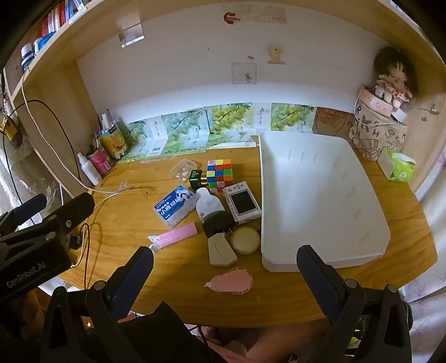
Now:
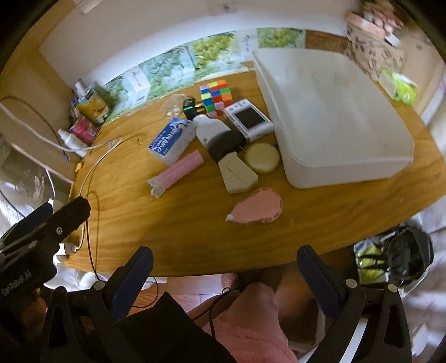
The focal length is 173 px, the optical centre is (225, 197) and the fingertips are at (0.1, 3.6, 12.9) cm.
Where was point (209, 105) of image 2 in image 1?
[212, 182]
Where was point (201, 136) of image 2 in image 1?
[199, 210]
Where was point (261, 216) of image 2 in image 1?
[232, 289]
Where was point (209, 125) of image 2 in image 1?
[208, 202]
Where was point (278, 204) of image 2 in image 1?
[249, 282]
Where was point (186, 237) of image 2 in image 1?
[170, 290]
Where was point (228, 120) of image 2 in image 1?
[225, 200]
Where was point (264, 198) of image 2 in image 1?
[238, 276]
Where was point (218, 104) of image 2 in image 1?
[220, 183]
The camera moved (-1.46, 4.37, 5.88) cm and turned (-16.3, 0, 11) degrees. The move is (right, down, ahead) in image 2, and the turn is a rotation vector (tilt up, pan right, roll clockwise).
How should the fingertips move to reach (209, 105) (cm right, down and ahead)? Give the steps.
Same point in image 1: (212, 182)
Lens distortion: too large to triangulate
Depth by eye ≈ 29.0 cm
Right of the camera ≈ -3.1 cm
Down from the camera ≈ -17.3 cm
Offset = (right, down, depth) − fingertips = (-3.1, -17.3, 29.0) − (0.1, 3.6, 12.9) = (-3.2, -20.9, 16.1) cm
Between the fingers? no
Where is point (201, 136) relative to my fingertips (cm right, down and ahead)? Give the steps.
Same point in image 1: (199, 210)
Lens distortion: too large to triangulate
Depth by eye ≈ 28.7 cm
Right of the camera ≈ -4.2 cm
Down from the camera ≈ -10.6 cm
Offset = (right, down, depth) − fingertips = (-4.2, -10.6, 28.7) − (0.1, 3.6, 12.9) = (-4.3, -14.2, 15.8) cm
Between the fingers? no
